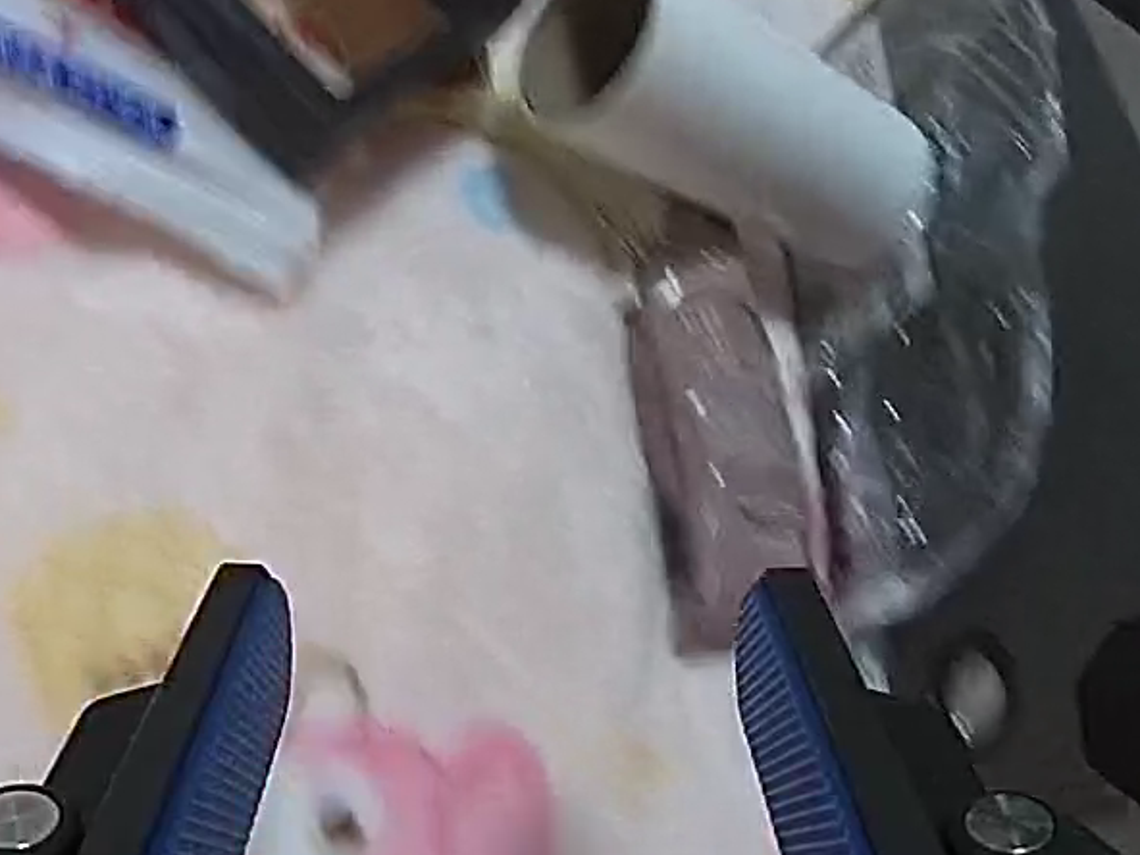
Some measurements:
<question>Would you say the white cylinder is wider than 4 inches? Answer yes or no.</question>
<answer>No.</answer>
